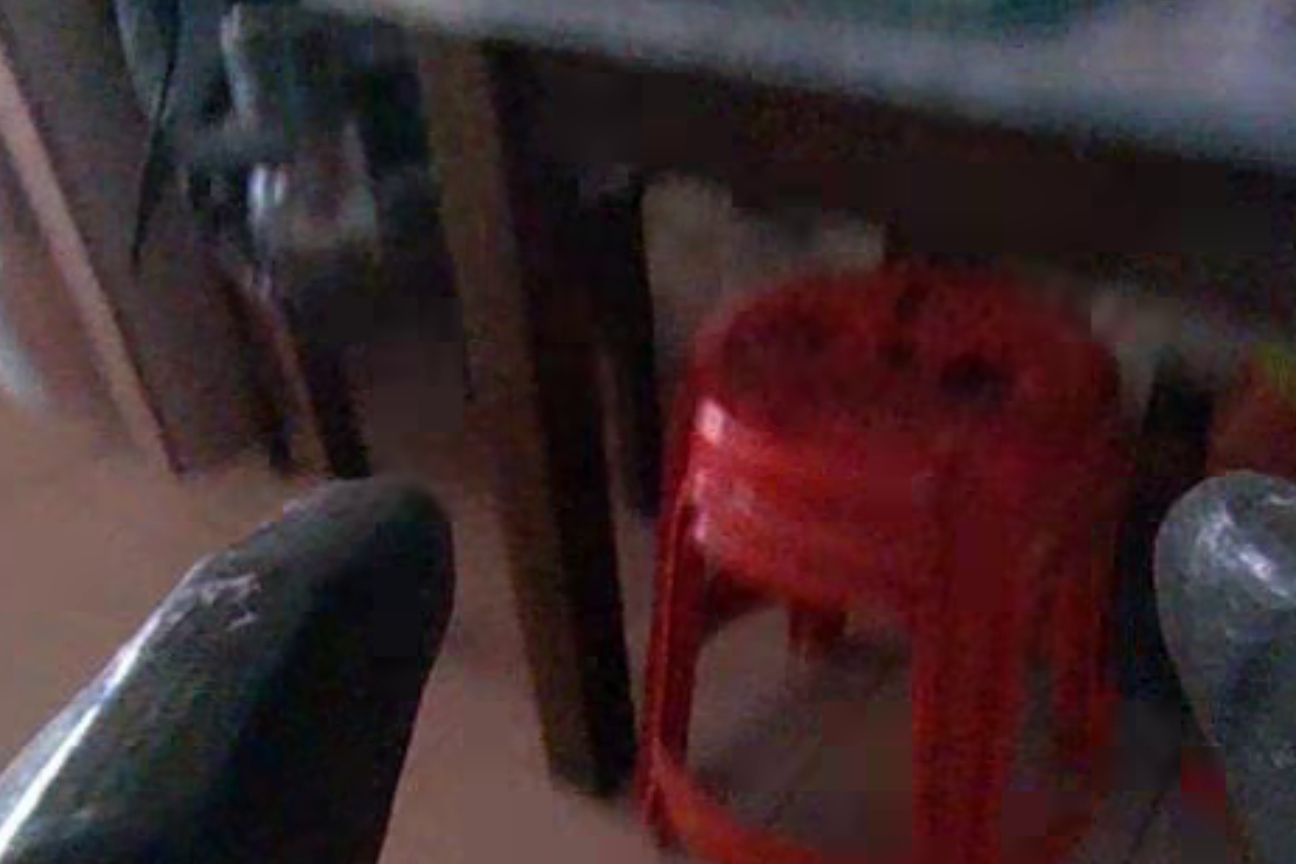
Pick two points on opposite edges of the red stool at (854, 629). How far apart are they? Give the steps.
True size ≈ 34.1 cm
Opposite edges: (658, 614), (1103, 649)
Apparent size = √((1103 − 658)² + (649 − 614)²) = 446 px
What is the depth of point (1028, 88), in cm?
41.1
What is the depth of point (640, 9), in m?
0.508
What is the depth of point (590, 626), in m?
0.876
